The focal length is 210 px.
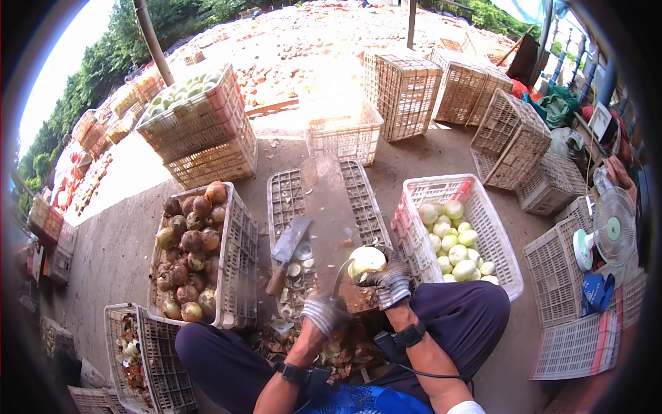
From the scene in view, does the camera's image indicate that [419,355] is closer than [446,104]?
Yes

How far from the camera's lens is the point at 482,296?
303 millimetres

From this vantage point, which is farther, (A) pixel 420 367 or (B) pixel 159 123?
(B) pixel 159 123

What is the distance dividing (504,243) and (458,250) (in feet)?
0.641

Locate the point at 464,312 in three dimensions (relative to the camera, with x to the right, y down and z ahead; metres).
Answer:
(0.258, 0.179, 0.316)

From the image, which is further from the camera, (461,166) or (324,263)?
(461,166)

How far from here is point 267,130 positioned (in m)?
1.306

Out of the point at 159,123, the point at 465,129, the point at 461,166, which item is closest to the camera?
the point at 159,123

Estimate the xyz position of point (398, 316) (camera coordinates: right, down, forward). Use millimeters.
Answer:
(125, 180, 345)

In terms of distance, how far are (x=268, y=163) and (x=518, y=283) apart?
1.346 meters

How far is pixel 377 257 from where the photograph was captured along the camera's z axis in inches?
16.07

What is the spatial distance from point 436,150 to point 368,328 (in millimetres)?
1071

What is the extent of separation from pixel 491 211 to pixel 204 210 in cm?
105.3

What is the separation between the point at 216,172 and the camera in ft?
3.438

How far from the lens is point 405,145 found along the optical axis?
1196 mm

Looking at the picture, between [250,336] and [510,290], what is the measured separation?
0.993 m

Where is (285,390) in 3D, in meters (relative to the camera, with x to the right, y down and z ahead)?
(-0.082, 0.318, 0.289)

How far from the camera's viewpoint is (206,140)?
2.789 feet

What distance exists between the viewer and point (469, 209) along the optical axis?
78.1 cm

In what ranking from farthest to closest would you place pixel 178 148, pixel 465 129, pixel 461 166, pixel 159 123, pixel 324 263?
pixel 465 129, pixel 461 166, pixel 178 148, pixel 159 123, pixel 324 263

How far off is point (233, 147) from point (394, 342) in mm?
1027

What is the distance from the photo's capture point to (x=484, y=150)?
112.8cm

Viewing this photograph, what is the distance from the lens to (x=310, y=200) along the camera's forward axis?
668 millimetres
